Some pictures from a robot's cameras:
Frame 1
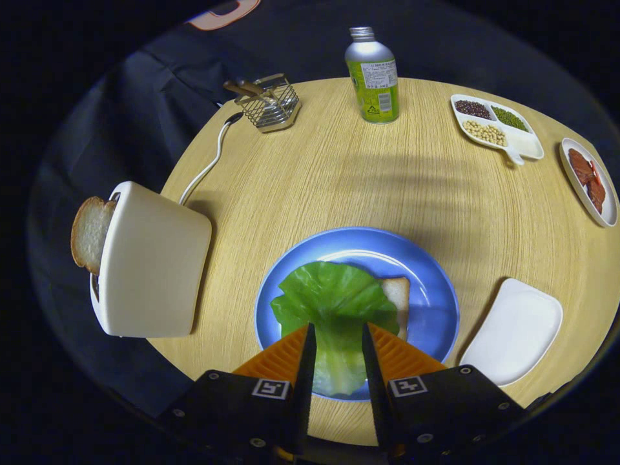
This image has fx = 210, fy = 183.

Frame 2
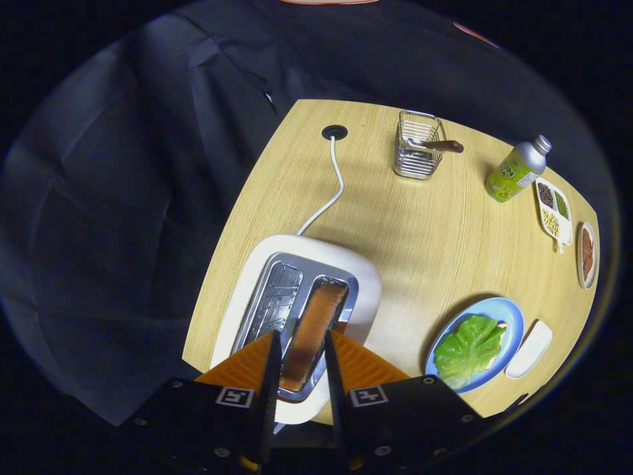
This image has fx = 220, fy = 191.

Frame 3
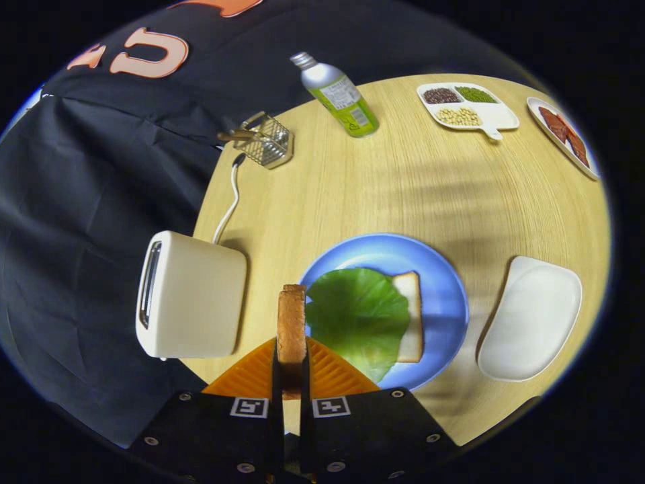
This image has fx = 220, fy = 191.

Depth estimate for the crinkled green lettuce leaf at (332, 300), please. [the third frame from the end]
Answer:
18.1 centimetres.
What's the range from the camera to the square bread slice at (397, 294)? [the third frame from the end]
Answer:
17.9 centimetres.
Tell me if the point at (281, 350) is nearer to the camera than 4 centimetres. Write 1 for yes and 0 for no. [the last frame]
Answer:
0
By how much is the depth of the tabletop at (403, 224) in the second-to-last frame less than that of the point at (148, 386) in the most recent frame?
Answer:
11.0 centimetres.
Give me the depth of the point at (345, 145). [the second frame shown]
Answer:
42.2 centimetres.
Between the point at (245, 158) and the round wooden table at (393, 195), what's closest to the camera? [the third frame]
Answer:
The round wooden table at (393, 195).
